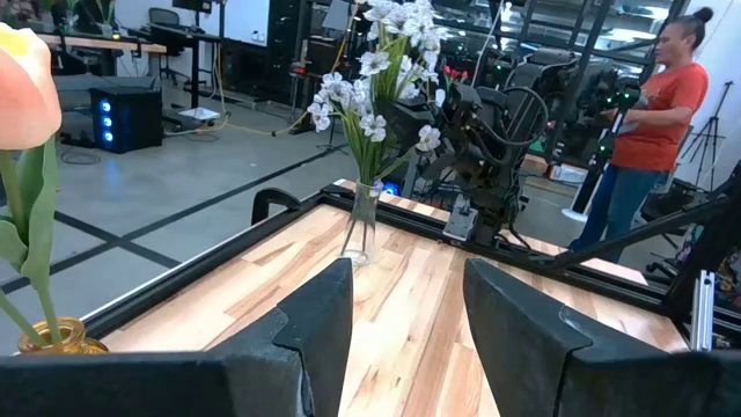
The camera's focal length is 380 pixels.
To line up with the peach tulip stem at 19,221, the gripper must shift left.
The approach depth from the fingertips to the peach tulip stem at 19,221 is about 0.066 meters.
